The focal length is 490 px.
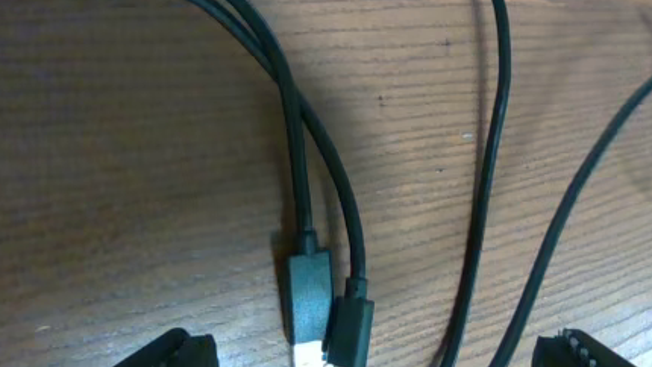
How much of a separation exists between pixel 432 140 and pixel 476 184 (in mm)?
26

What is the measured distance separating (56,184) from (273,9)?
80 mm

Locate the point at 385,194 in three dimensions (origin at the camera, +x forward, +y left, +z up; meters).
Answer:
(0.169, -0.021, -0.004)

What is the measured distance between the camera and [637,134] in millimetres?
227

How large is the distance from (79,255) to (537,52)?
0.605ft

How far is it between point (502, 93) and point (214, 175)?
0.376 ft

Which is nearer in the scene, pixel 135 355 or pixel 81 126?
pixel 135 355

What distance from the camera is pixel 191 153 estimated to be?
5.71 inches

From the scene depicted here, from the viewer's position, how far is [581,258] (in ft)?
0.67

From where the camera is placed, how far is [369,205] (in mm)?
166

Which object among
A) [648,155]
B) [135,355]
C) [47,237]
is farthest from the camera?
[648,155]

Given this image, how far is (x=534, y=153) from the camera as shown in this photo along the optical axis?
7.81 inches

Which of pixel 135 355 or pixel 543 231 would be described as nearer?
pixel 135 355

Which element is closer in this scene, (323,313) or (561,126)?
(323,313)

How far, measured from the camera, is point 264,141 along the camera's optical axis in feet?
0.50

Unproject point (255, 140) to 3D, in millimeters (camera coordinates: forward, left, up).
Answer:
(153, 21, 13)

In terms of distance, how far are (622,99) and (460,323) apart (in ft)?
0.46

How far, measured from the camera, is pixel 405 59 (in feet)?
0.58

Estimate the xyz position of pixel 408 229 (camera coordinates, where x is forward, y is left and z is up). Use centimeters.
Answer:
(17.2, -2.9, -1.6)

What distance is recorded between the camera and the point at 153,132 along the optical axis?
0.14m

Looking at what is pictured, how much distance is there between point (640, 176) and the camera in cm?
22.6

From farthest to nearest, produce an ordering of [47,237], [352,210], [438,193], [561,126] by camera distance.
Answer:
[561,126], [438,193], [352,210], [47,237]
